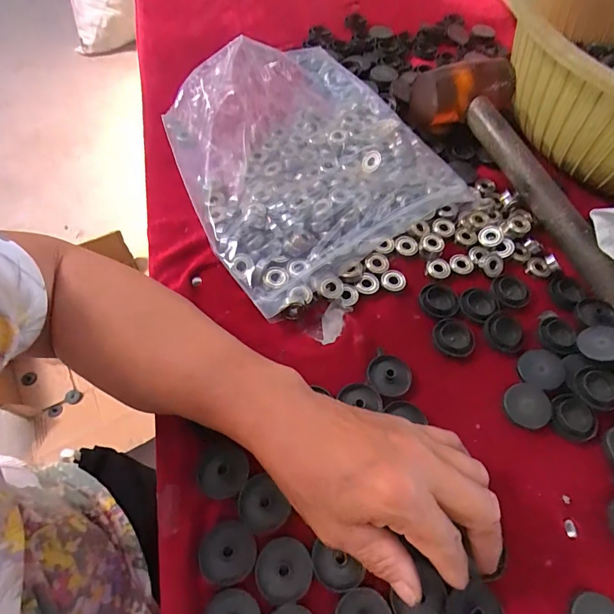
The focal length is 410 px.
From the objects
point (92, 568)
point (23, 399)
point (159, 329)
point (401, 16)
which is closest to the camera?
point (159, 329)

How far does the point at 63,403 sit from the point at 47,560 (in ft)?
2.469

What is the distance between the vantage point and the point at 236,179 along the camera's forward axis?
414 millimetres

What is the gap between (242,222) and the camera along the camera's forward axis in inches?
14.13

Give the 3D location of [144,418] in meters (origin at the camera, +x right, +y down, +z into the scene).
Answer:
(-0.392, 0.270, 1.001)

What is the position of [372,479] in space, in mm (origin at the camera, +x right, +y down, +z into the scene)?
(32, 85, 203)

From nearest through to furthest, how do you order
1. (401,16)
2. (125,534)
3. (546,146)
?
(125,534) → (546,146) → (401,16)

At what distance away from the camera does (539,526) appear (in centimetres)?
27.4

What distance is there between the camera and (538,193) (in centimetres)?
38.5

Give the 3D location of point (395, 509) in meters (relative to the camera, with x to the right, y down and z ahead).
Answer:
(0.042, 0.097, 0.199)

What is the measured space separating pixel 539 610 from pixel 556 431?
114 millimetres

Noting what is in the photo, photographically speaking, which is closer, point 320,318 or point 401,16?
point 320,318

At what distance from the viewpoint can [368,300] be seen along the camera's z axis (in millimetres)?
348

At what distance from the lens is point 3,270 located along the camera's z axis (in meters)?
0.256

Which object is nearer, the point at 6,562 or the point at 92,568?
the point at 6,562

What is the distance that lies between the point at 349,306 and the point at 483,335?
0.360ft

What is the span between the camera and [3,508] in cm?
24.7

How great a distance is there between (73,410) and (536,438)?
3.205 feet

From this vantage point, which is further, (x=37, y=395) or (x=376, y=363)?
(x=37, y=395)

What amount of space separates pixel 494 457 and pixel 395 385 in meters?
0.084

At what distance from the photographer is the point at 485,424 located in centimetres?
30.5

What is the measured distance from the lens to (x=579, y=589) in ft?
0.833

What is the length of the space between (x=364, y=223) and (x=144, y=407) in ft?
0.740
